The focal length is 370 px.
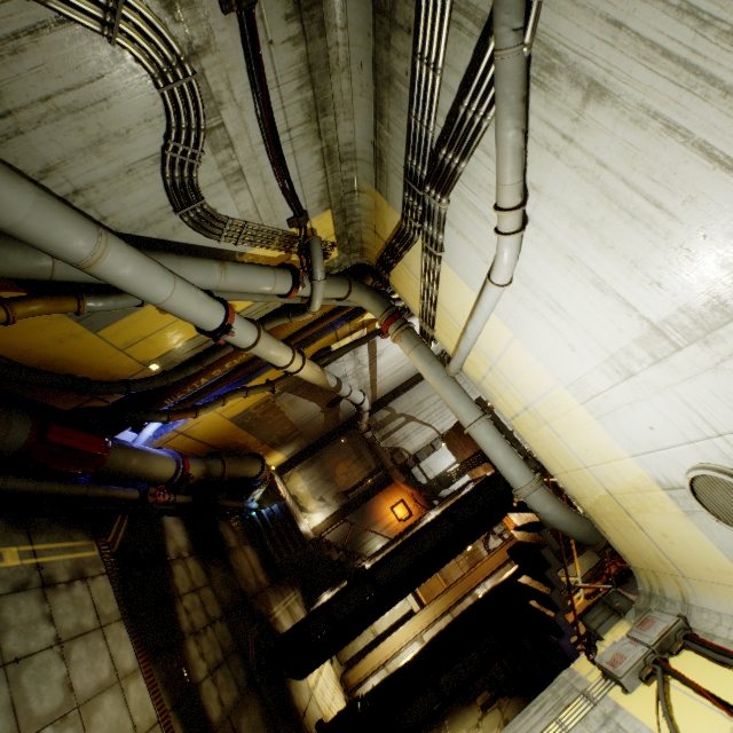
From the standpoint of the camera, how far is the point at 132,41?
11.6ft

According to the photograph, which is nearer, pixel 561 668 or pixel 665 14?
pixel 665 14

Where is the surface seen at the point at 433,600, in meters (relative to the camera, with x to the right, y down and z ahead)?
(2.52, 8.81, 13.78)

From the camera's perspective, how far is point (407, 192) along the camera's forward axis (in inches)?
213

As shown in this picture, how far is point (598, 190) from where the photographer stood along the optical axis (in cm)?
308

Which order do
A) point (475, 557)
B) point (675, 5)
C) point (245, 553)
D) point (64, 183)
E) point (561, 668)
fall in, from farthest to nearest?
point (475, 557)
point (245, 553)
point (561, 668)
point (64, 183)
point (675, 5)

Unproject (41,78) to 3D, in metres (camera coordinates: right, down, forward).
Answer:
(-2.99, -2.65, 3.37)

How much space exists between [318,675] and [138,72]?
14.9 metres

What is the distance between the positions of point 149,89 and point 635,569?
933 cm

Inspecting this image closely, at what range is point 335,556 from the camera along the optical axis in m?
15.2

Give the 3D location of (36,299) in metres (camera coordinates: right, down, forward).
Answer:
(-3.80, -0.77, 4.21)

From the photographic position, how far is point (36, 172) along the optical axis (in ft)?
12.7

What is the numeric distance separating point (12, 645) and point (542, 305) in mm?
7239

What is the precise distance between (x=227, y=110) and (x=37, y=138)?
1977 mm

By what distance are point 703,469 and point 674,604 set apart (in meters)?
2.96

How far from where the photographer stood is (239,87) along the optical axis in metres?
4.36

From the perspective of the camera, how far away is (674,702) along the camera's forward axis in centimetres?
400

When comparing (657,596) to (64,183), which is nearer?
(64,183)

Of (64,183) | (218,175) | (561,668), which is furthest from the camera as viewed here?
(561,668)

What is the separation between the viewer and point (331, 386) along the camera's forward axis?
34.2 feet

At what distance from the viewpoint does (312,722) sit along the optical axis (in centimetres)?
933

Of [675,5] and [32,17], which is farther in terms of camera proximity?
[32,17]

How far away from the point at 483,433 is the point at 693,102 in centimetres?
572
